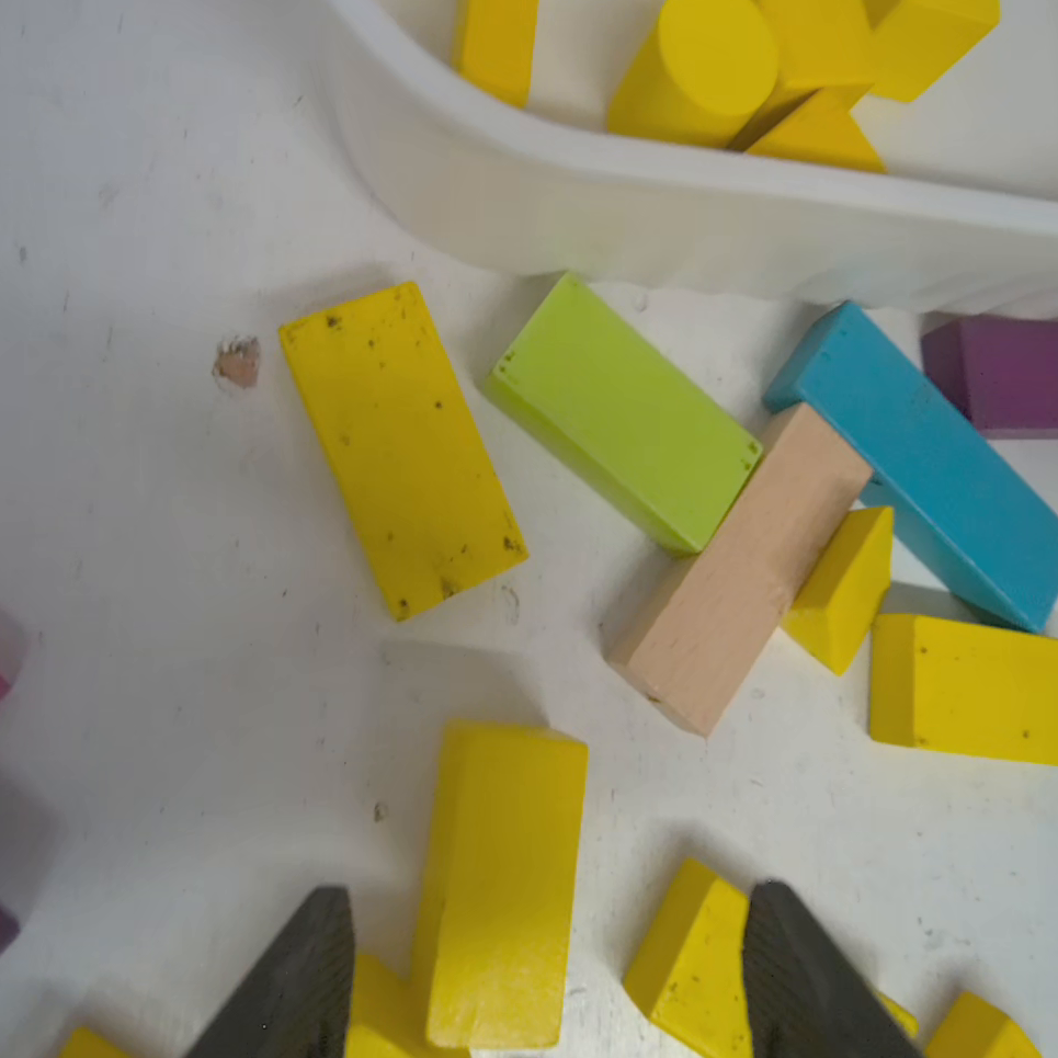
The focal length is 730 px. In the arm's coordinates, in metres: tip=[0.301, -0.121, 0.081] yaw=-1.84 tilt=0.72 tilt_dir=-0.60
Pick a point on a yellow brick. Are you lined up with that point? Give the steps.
Yellow brick: pixel (502, 872)
Where the gripper would land if it went straight down: (419, 792)
Offset right in the image: about 0.015 m
Offset up in the image: about -0.012 m
Image right, in the arm's axes = (cos(yaw), sin(yaw)) = (cos(-1.84), sin(-1.84)) = (-0.266, -0.964)
Image up, in the arm's axes = (-sin(yaw), cos(yaw)) = (0.964, -0.266)
Move = offset right * image right + offset up * image up = 0.015 * (-0.266, -0.964) + (-0.012) * (0.964, -0.266) = (-0.016, -0.011) m
Target = tip + move = (0.301, -0.121) + (-0.016, -0.011) = (0.285, -0.132) m
Distance to move = sqrt((-0.016)^2 + (-0.011)^2) = 0.019 m
Lined up (within 0.02 m)? 0.019 < 0.02, so yes
